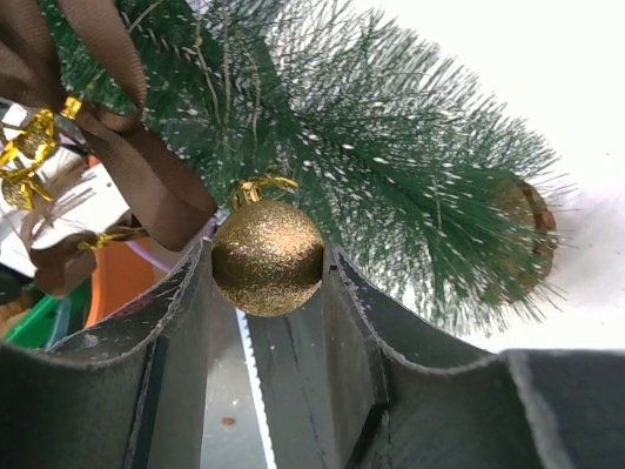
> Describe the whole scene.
Two dark gripper fingers hold a glittery gold bauble in front of a green artificial Christmas tree, which lies sideways in the view with its round brown base at the right. A brown ribbon and some shiny gold decorations are at the upper left. Behind them are a white surface on the right and some colorful items, including orange and green ones, on the left.
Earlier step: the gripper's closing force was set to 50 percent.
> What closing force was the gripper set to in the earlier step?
The closing force was set to 50 percent.
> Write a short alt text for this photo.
A gripper holds a sparkly gold bauble against a small green Christmas tree.
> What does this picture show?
It shows a gripper holding a gold glitter ornament beside a small artificial Christmas tree decorated with brown ribbon.
